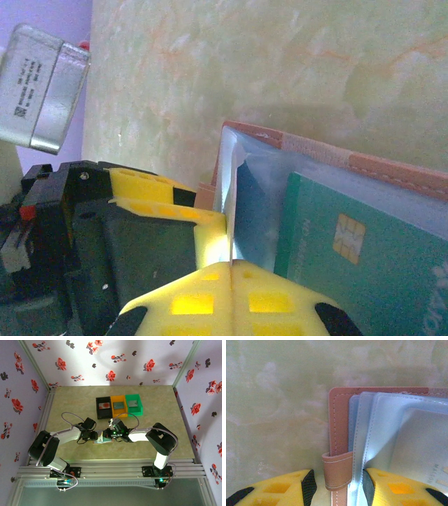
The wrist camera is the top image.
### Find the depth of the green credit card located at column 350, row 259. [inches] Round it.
4 inches

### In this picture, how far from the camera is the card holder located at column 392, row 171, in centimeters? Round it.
9 centimeters

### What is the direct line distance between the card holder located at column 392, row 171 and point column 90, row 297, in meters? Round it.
0.12 meters

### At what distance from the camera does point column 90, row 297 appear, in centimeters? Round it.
10 centimeters

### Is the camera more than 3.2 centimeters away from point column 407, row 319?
Yes

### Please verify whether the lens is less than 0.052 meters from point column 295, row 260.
No

